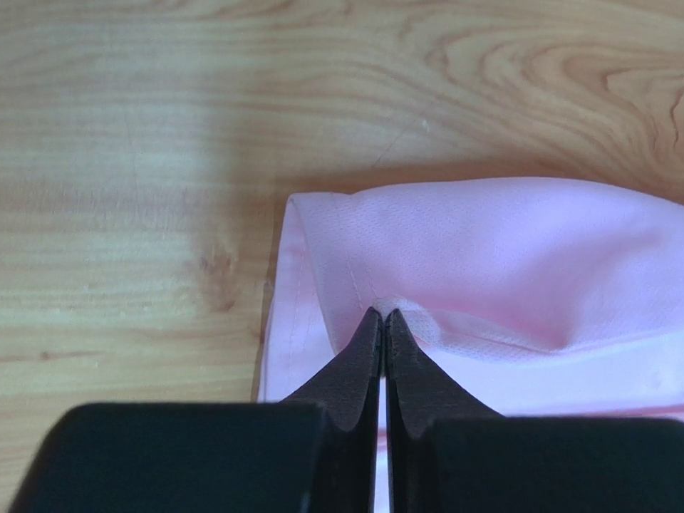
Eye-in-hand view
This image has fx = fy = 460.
How far into the scene is the spot at (254, 245), counting from the camera (cm)? Just the number.
17.8

whats closer to the camera the spot at (113, 304) or the spot at (14, 40)
spot at (14, 40)

Which is closer: the spot at (647, 212), the spot at (188, 152)?
spot at (188, 152)

How far is the spot at (182, 387) from where the picture was taken (cm)? Just the number.
19.7

how far apart the spot at (113, 304) and the spot at (14, 40)
Use cm. Just the number.
8.8

